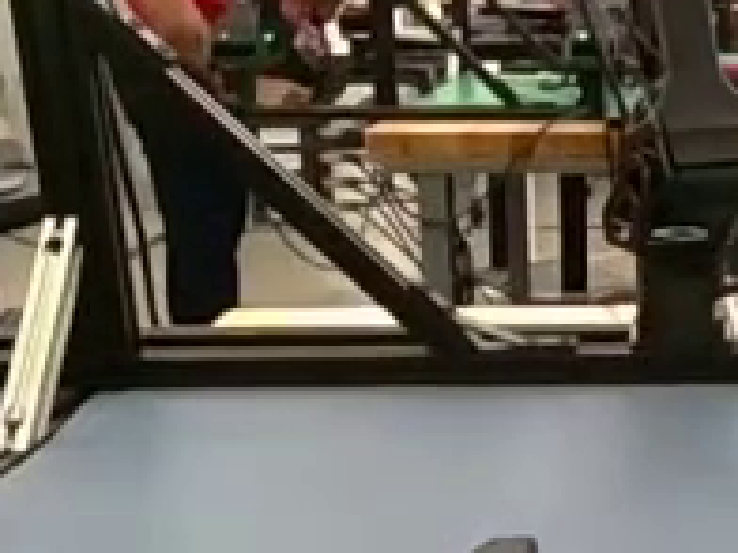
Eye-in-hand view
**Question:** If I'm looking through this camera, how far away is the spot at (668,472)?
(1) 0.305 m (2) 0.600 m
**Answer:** 2

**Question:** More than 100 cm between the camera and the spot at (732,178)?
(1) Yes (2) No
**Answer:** 2

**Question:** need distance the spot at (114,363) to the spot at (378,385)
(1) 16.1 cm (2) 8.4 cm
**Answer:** 1

